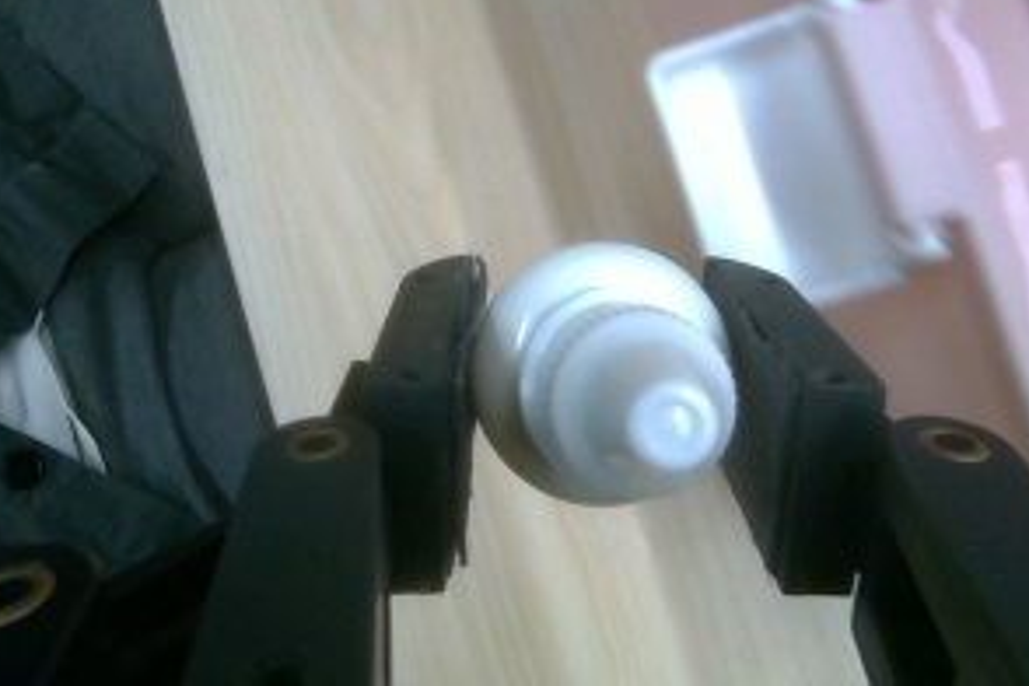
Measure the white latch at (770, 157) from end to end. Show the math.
Physical size ≈ 4.6 cm
Edges: (725, 31), (822, 301)
Apparent size = √((822 - 725)² + (301 - 31)²) = 287 px
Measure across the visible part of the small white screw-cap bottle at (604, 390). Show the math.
Physical size ≈ 2.9 cm
Edges: (581, 247), (623, 503)
Apparent size = √((623 - 581)² + (503 - 247)²) = 259 px
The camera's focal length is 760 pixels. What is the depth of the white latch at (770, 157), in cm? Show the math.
Depth = focal length × physical size / apparent size = 760 × 4.6 / 287 = 12.2 cm
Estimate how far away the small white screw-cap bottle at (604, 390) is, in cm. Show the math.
Depth = focal length × physical size / apparent size = 760 × 2.9 / 259 = 8.5 cm
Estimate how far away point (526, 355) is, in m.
0.081
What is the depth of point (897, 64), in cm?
10.7
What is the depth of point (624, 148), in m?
0.235
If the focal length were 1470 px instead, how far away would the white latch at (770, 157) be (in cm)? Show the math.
Depth = focal length × physical size / apparent size = 1470 × 4.6 / 287 = 23.6 cm
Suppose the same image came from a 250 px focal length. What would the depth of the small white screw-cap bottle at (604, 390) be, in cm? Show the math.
Depth = focal length × physical size / apparent size = 250 × 2.9 / 259 = 2.8 cm
